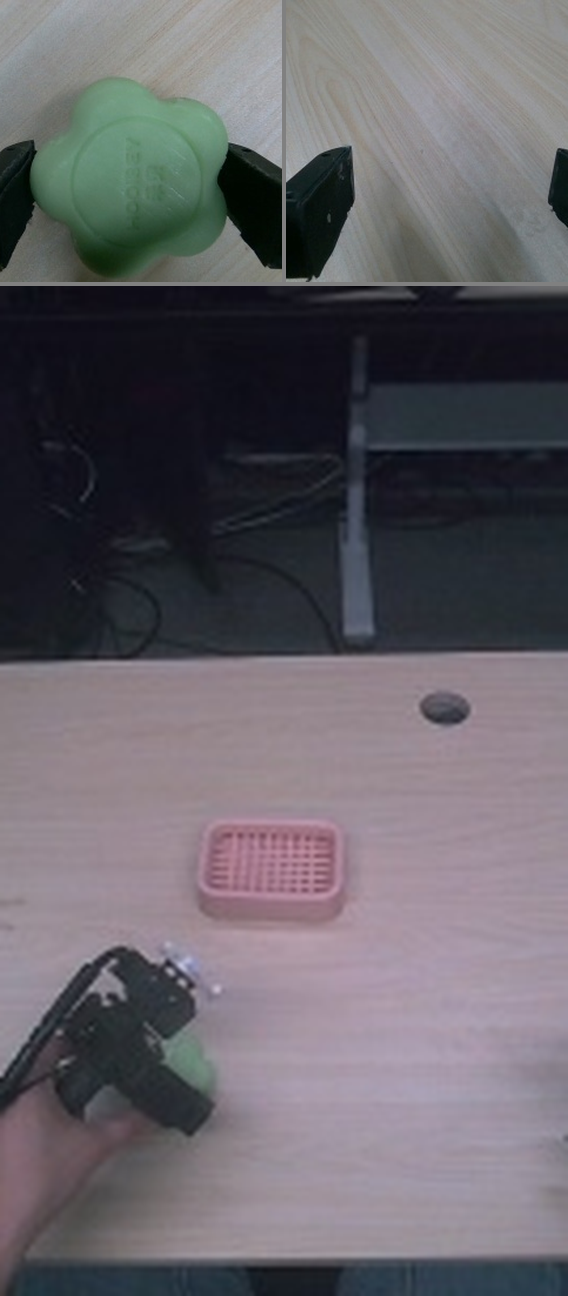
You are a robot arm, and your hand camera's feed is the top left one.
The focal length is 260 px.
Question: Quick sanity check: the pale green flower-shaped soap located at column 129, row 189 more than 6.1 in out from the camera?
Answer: no

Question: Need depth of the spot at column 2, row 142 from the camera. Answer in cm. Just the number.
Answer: 10.2

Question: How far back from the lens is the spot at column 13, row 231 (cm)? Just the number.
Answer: 6.8

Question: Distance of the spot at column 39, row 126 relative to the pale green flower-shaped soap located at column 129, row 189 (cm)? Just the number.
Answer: 5.7

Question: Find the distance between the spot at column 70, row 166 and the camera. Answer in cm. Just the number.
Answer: 6.7

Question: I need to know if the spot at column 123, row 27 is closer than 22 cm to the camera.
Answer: yes

